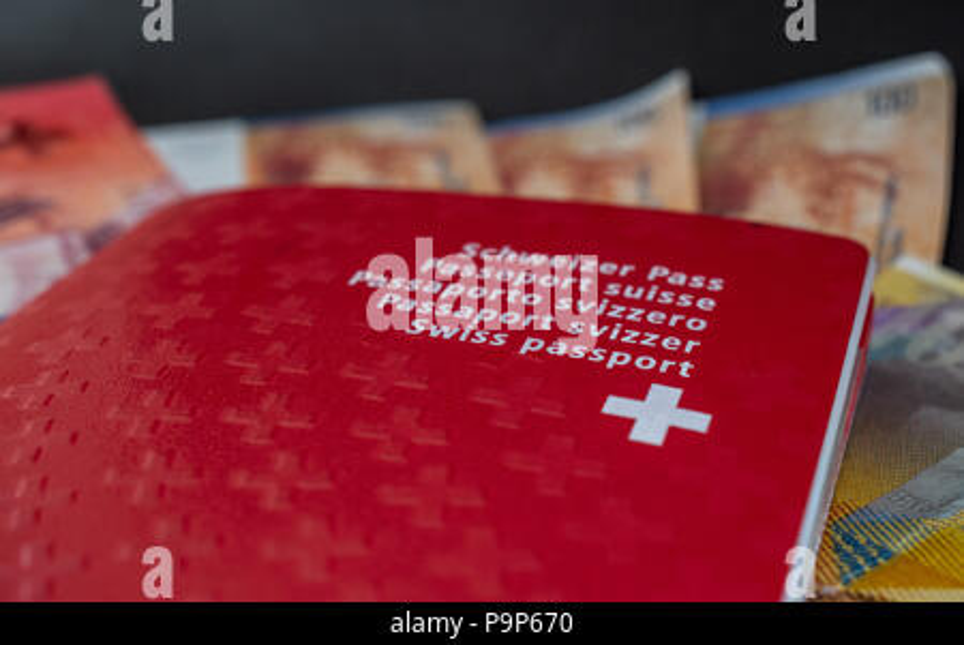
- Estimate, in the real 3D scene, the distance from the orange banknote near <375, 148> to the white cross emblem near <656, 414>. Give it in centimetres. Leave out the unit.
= 12.4
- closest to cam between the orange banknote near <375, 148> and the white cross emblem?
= white cross emblem
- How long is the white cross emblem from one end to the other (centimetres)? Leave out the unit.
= 1.1
